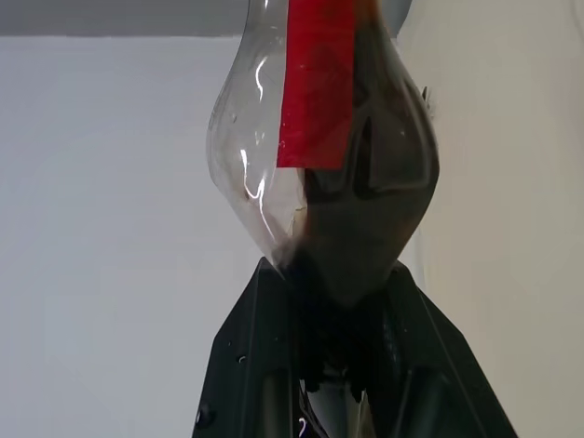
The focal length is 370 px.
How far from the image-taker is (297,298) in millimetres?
71

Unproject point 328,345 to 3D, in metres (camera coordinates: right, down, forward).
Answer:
(0.007, 0.025, 0.073)

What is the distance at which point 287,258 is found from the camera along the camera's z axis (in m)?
0.068

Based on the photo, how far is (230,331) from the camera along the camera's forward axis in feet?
0.217

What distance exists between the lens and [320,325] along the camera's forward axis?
72 mm

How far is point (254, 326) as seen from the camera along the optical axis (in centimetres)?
6.5

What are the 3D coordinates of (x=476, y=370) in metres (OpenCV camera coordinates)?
(0.032, 0.026, 0.062)

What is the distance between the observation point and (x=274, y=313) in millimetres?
66

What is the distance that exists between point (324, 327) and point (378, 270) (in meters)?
0.016

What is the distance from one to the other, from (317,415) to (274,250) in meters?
0.039

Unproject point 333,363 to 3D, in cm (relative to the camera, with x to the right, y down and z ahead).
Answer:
(0.8, 2.9, 7.4)

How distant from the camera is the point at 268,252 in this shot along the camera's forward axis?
2.73 inches

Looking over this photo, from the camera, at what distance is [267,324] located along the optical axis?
0.213 ft

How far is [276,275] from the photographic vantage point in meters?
0.076
